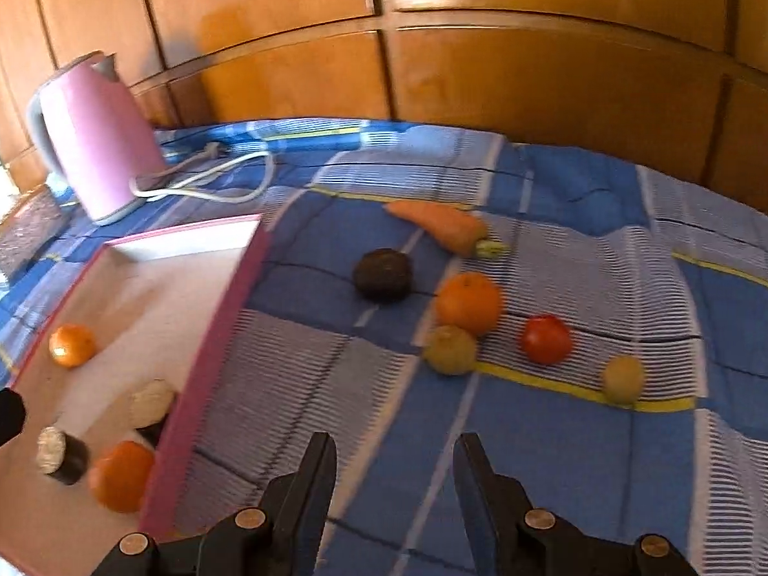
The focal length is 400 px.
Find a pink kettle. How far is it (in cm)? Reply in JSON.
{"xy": [92, 135], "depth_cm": 34.7}
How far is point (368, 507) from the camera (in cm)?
16.8
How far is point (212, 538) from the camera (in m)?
0.066
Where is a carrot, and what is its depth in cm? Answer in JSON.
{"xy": [454, 228], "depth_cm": 27.1}
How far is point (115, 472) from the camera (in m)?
0.151
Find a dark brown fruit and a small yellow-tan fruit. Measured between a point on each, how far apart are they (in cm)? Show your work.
Dark brown fruit: pixel (382, 275), depth ≈ 25.1 cm
Small yellow-tan fruit: pixel (451, 350), depth ≈ 20.7 cm
Difference in the image plane ≈ 6.0 cm
Depth difference = 25.1 − 20.7 = 4.4 cm
Straight-line distance = √(difference in the image plane² + depth difference²) = √(6.0² + 4.4²) = 7.4 cm
